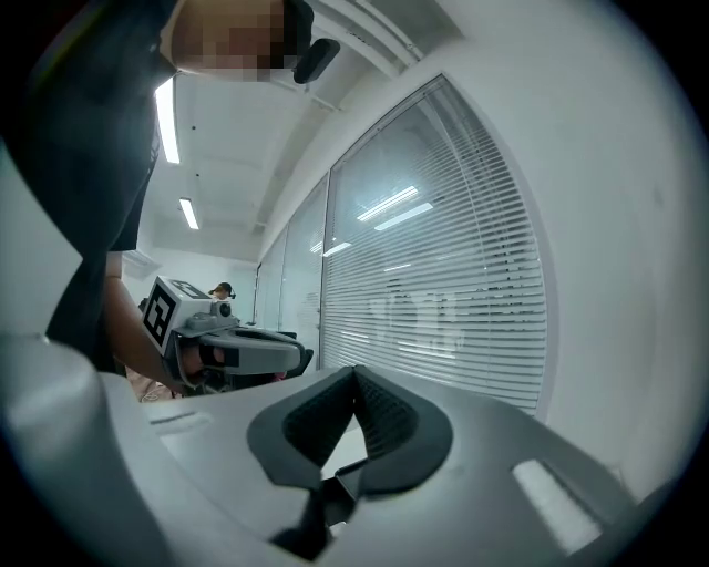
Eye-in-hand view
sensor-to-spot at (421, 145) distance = 0.66 metres
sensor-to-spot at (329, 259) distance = 1.16 metres
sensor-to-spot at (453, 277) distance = 0.53 metres
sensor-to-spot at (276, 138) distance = 1.95 metres
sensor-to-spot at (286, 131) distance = 1.86 metres
